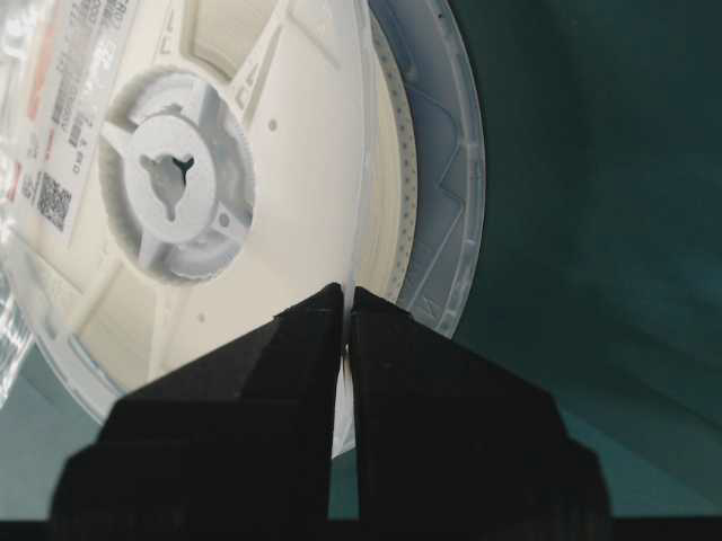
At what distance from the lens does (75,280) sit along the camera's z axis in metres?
0.229

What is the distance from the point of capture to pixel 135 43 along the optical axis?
196mm

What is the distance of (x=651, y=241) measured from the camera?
140mm

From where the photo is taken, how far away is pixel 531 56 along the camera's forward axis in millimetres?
145

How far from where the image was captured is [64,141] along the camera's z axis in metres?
0.219

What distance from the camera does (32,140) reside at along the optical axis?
0.227 metres

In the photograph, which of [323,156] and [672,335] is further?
[323,156]

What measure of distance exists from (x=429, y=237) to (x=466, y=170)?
0.059 ft

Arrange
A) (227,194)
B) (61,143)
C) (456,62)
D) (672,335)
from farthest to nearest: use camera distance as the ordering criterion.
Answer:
(61,143), (227,194), (456,62), (672,335)

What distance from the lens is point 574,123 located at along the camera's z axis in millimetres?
143

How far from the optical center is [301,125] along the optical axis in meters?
0.178

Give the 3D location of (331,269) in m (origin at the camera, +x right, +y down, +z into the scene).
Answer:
(-0.006, -0.003, 0.178)

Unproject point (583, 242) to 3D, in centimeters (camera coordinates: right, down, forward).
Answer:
(4.5, -0.8, 14.7)

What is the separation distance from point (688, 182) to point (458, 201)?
5.3 centimetres

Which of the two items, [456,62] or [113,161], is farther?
[113,161]

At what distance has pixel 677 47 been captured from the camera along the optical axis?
0.432 feet

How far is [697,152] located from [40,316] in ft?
0.663

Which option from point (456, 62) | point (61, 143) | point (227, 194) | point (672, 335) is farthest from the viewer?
point (61, 143)

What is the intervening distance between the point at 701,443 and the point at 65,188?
0.185 metres

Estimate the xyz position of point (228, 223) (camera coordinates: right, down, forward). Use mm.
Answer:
(-34, -15, 195)

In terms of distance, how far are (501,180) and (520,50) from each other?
0.027m

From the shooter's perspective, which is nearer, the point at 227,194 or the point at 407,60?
the point at 407,60

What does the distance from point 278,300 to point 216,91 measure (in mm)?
56
